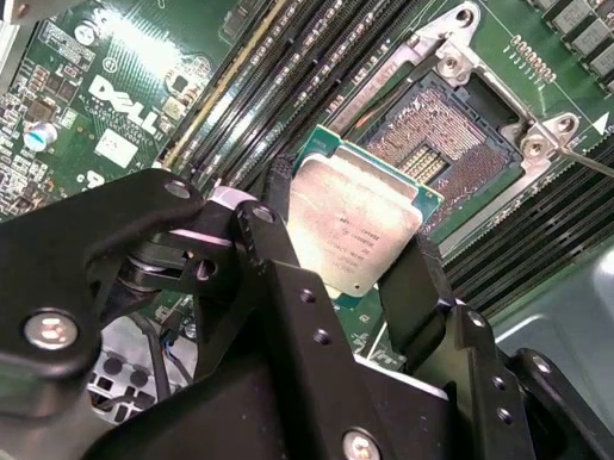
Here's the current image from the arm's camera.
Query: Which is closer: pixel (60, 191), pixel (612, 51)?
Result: pixel (612, 51)
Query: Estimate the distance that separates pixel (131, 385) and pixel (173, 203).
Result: around 20.9 cm
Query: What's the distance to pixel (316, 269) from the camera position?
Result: around 15.8 cm
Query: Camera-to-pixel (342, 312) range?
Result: around 22.6 cm
